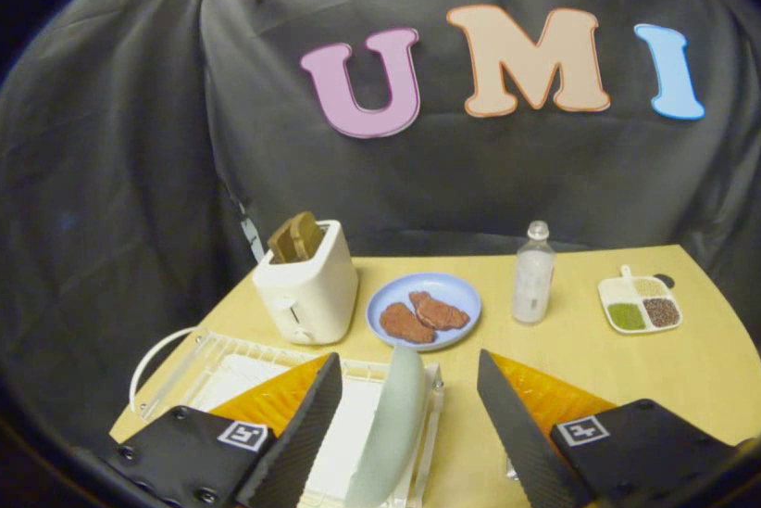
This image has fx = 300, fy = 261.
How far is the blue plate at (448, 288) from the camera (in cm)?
54.2
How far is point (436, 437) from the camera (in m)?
0.30
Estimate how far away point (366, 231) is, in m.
0.90
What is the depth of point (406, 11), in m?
0.52
